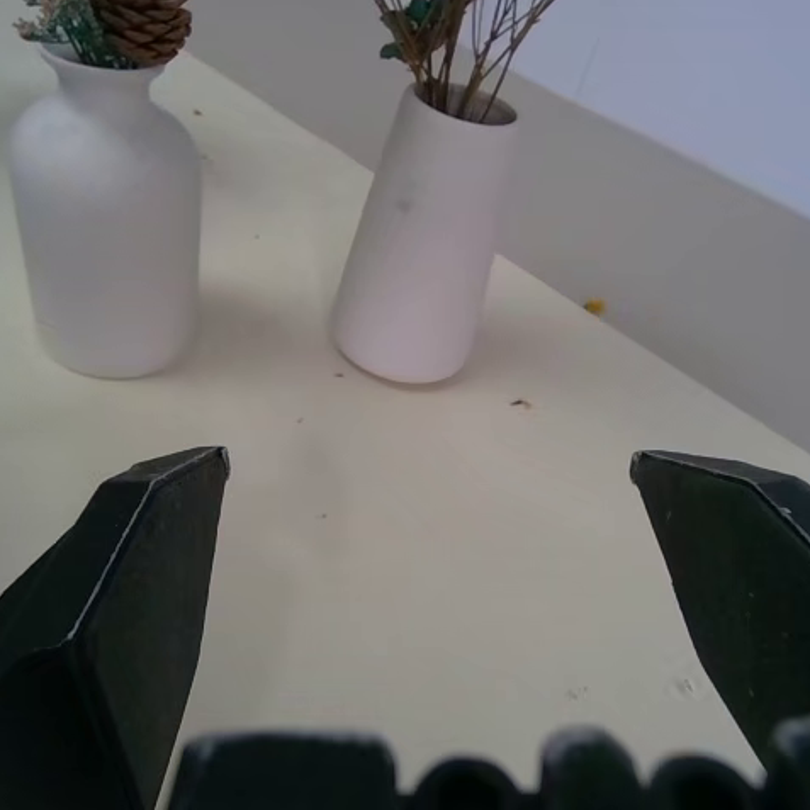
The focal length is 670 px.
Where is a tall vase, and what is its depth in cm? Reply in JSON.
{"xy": [106, 180], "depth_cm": 26.0}
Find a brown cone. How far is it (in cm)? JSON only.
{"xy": [146, 28], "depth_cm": 24.0}
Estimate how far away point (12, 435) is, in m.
0.299
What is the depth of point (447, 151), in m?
0.288
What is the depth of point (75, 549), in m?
0.066
